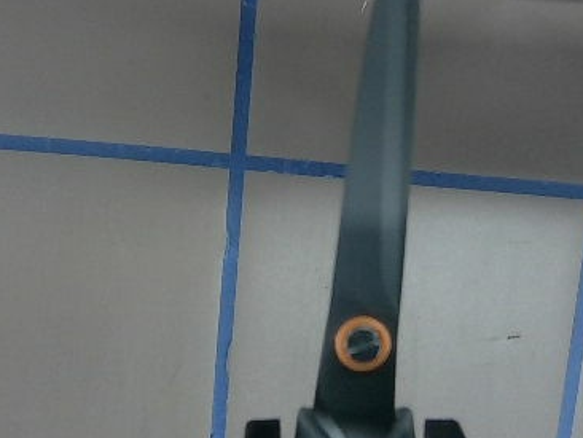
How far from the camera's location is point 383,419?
14.3cm

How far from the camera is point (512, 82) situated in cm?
47.0

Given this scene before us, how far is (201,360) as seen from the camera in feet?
1.646

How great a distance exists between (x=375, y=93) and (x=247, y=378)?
39.3 cm

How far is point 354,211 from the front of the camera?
0.463 feet

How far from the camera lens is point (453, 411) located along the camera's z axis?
1.675 feet

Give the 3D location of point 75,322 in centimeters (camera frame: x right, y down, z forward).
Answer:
(-14.4, 6.9, 49.6)

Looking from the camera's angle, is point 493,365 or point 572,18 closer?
point 572,18

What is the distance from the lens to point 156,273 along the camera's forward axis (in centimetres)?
49.0

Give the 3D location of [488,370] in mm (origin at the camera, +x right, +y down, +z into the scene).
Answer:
(134, 103, 506)

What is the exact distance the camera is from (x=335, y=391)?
0.143 metres

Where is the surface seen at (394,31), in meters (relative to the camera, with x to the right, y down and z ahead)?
(0.019, -0.035, 0.135)

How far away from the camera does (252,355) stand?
50.2cm

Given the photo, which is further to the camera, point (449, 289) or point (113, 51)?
point (449, 289)

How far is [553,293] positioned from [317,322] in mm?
160

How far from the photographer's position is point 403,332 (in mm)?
500

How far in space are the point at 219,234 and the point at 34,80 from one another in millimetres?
153

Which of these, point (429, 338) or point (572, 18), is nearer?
point (572, 18)

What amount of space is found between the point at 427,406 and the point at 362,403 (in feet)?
1.271

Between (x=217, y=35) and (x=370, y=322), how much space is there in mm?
356

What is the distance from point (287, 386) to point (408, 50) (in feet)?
1.304
